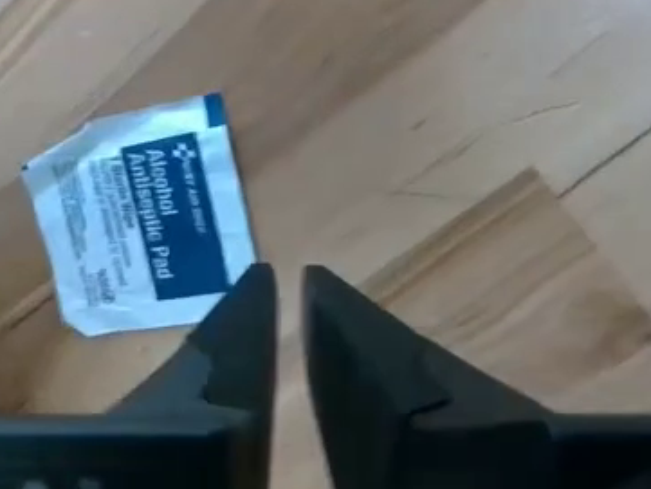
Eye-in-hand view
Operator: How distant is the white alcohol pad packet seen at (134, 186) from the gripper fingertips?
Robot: 47 mm
